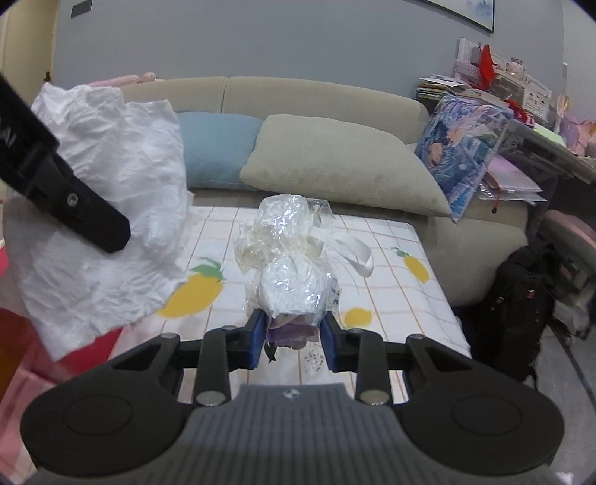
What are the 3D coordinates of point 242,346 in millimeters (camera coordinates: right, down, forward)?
(-18, 33, 93)

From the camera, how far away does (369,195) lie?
531mm

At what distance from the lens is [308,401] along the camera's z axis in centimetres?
5.5

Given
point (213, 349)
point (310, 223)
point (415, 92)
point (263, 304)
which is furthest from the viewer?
point (415, 92)

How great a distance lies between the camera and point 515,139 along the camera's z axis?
0.746m

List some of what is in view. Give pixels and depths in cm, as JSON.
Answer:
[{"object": "black backpack", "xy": [522, 299], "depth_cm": 51.6}, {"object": "anime-print blue cushion", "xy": [458, 149], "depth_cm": 59.9}]

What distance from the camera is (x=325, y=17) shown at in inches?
39.32

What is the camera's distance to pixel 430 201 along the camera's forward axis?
53.5cm

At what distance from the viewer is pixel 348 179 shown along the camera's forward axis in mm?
519

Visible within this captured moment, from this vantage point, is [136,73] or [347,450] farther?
[136,73]

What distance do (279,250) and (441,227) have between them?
0.591m

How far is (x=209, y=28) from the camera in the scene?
1006mm

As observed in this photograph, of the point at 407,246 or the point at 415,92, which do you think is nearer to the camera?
the point at 407,246

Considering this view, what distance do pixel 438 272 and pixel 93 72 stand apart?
1.909 m

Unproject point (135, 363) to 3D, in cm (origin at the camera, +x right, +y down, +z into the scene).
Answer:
(-4.9, 3.5, 7.2)

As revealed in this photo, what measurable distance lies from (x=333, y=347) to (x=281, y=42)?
1428 mm

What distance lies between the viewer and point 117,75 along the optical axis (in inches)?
42.53

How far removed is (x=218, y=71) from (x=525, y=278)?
58.51 inches
